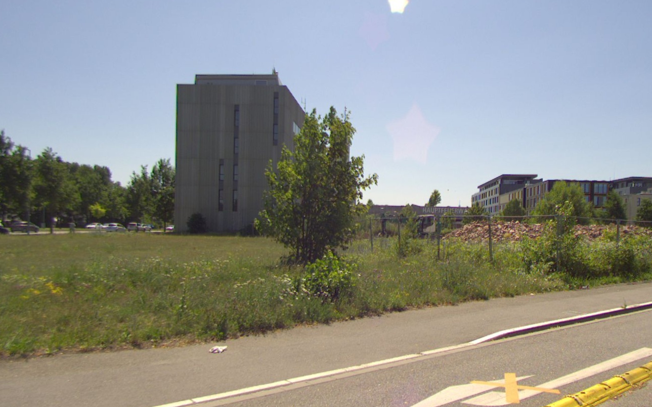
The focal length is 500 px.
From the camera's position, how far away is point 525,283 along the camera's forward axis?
11978mm

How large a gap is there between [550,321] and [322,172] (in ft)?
30.6

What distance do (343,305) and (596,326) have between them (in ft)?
14.0

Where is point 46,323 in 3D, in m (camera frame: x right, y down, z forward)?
(-3.73, 1.56, 7.05)

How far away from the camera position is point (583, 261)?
1437cm

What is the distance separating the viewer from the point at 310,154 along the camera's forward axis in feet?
52.8

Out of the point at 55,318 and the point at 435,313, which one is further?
the point at 435,313

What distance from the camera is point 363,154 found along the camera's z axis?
56.2 ft

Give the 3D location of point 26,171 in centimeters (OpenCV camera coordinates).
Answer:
(-3284, -325, 5910)

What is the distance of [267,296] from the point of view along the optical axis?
329 inches

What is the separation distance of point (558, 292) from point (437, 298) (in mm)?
3934

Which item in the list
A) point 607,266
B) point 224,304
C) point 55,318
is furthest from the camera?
point 607,266

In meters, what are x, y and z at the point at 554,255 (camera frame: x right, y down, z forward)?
(6.64, 1.44, 13.97)

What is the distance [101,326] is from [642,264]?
1726cm

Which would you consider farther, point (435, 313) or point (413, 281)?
point (413, 281)

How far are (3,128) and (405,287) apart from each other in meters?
57.5

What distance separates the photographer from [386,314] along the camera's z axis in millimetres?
8628

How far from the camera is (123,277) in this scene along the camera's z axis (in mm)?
11105

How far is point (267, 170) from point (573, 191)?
2444 inches

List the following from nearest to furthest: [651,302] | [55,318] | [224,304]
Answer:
1. [55,318]
2. [224,304]
3. [651,302]

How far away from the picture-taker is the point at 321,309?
8.14 m

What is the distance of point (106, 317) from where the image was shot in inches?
285

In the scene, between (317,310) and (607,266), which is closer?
(317,310)
